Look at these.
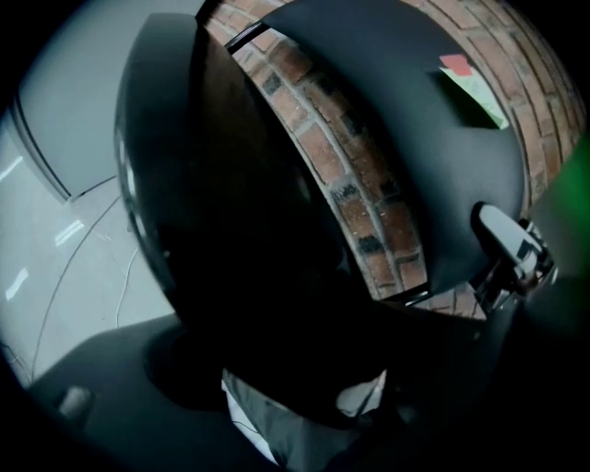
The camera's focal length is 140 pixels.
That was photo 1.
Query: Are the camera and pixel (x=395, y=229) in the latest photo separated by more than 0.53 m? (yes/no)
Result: No.
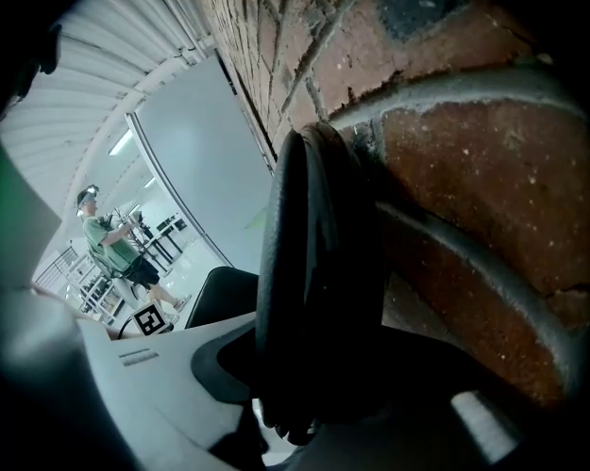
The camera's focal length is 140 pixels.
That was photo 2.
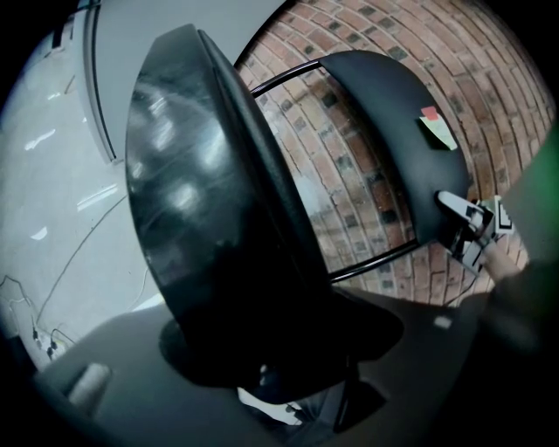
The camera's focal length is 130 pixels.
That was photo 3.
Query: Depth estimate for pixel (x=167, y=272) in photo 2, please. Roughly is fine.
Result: About 2.56 m.
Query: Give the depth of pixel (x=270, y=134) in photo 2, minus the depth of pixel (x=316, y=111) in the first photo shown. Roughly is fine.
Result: 0.32 m.
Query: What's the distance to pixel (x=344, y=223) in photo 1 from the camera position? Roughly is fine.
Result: About 0.26 m.
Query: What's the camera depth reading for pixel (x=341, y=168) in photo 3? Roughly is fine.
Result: About 0.34 m.
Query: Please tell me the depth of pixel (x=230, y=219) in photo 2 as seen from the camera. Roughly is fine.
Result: About 0.76 m.
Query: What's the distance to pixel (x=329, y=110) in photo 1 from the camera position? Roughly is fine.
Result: About 0.17 m.
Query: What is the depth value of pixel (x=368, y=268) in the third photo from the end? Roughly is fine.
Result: About 0.28 m.
